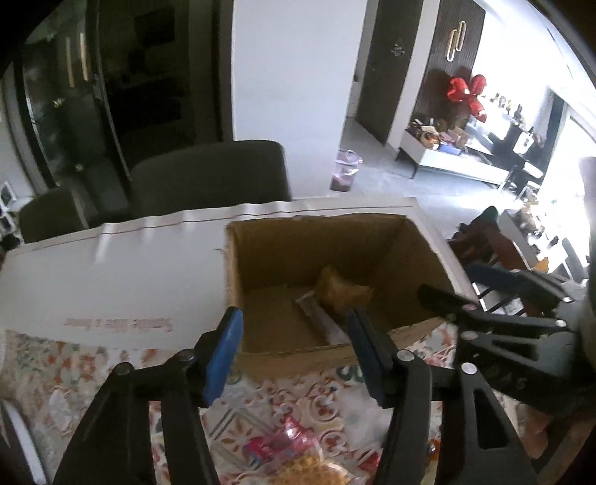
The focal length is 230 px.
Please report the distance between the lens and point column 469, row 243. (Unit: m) About 0.541 meters from the camera.
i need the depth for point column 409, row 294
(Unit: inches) Roughly 11.3 inches from the viewpoint.
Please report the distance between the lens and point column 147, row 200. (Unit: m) It's roughly 0.426 meters from the lens.
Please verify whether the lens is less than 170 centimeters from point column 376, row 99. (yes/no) no
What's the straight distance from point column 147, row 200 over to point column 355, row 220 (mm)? roughly 440 millimeters
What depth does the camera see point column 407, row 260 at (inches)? 11.3 inches, roughly.
